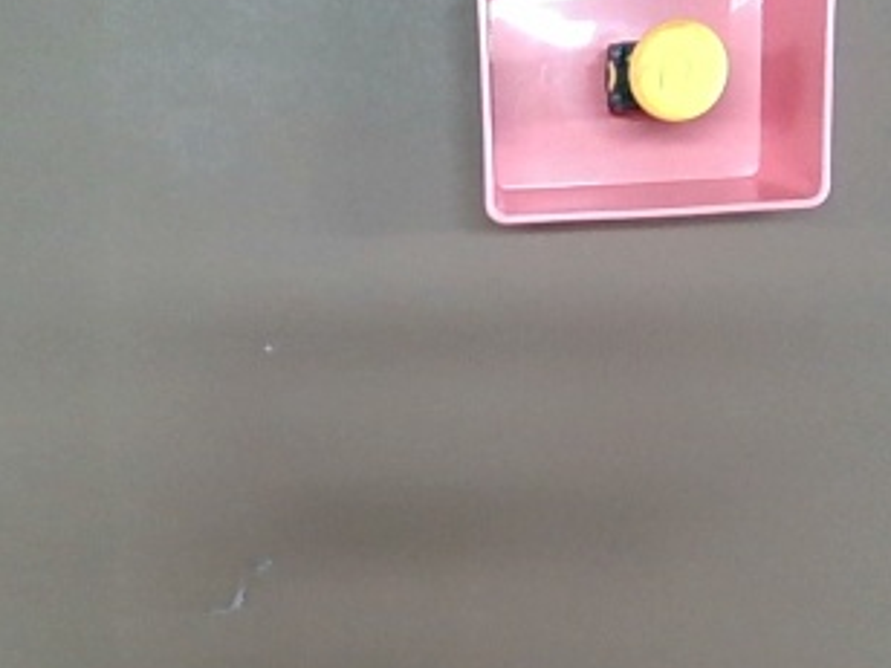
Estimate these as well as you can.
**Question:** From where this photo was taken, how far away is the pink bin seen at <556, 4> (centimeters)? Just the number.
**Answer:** 51.3

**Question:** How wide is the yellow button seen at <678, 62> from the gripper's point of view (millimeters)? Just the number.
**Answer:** 39

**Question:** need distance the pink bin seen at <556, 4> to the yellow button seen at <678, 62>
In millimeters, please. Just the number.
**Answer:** 95

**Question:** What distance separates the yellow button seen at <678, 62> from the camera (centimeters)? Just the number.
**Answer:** 44.2

